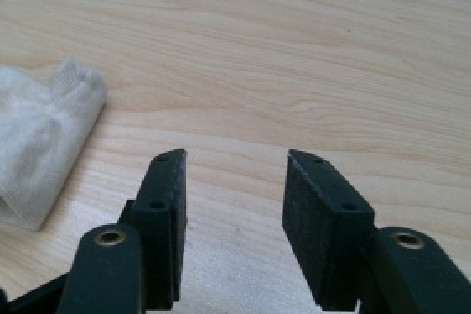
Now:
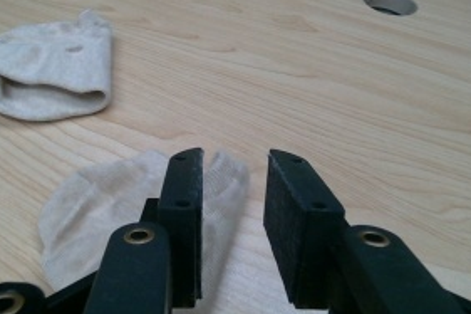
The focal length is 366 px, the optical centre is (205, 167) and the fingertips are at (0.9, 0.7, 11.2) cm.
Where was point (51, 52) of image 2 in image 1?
out of view
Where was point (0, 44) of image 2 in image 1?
out of view
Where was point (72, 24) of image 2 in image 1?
out of view
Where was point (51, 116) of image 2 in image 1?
out of view
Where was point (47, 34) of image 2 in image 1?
out of view
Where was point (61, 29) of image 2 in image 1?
out of view
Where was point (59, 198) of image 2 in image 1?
out of view
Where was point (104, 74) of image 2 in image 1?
out of view
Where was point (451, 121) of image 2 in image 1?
[308, 36]
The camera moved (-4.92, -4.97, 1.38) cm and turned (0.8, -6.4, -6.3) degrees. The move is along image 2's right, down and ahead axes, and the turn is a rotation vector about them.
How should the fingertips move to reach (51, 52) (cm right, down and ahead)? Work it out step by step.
Same point in image 1: out of view, so can't triangulate
Depth ≈ 23.7 cm
Right of the camera = (x - centre x) × depth / focal length = (51 - 205) × 23.7 / 366 = -10.0 cm
Down from the camera = (y - centre y) × depth / focal length = (52 - 167) × 23.7 / 366 = -7.4 cm
From the fingertips = (right, down, depth) - fingertips = (-10.0, -7.4, 23.7) - (0.9, 0.7, 11.2) = (-10.9, -8.1, 12.5) cm
Between the fingers? no
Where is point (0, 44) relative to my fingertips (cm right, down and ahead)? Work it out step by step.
Same point in image 1: out of view, so can't triangulate
Depth ≈ 23.8 cm
Right of the camera ≈ -13.5 cm
Down from the camera ≈ -8.1 cm
From the fingertips = (right, down, depth) - fingertips = (-13.5, -8.1, 23.8) - (0.9, 0.7, 11.2) = (-14.4, -8.8, 12.6) cm
Between the fingers? no
